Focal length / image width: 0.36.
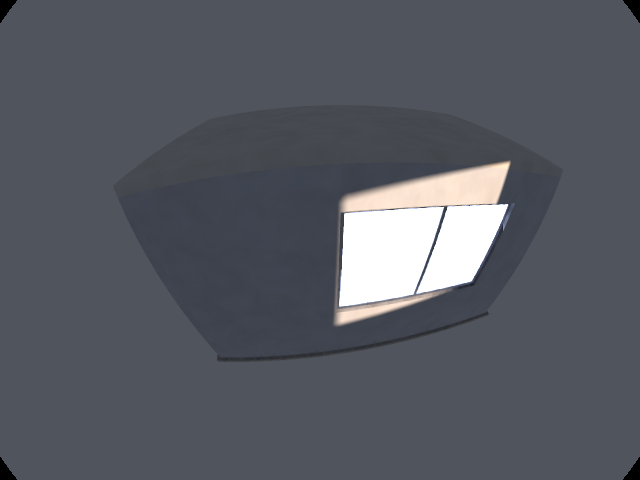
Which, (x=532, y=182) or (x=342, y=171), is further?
(x=532, y=182)

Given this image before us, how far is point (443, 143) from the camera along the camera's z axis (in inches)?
58.97

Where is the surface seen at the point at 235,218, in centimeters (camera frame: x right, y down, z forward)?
(-56.5, -14.4, 148.4)

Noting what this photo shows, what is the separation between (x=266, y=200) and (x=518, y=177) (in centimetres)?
218.0

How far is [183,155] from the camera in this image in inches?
56.30

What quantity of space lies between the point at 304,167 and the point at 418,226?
41.89 inches

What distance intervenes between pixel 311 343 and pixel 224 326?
3.553ft

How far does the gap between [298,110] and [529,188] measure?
116.09 inches

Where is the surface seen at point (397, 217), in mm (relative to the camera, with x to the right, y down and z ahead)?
(594, -173, 1714)

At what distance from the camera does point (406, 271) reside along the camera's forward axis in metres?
2.134

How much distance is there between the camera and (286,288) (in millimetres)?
1979

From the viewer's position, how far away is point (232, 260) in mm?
1707

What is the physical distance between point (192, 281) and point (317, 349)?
1843mm

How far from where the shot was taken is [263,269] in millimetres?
1804

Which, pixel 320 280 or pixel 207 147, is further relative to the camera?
pixel 320 280

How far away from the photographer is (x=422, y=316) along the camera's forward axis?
8.826ft

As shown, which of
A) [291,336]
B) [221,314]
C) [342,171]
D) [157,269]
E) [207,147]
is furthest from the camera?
[291,336]

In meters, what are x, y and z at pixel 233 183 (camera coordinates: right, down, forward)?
(-0.529, -0.345, 1.329)

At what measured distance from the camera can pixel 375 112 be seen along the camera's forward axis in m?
2.646

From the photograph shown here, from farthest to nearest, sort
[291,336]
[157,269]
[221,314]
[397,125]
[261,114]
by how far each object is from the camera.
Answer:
[261,114]
[291,336]
[221,314]
[397,125]
[157,269]

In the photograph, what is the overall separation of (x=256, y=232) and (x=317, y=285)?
2.452 ft

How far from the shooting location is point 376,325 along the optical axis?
2623 mm

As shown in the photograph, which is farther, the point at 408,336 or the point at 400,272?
the point at 408,336
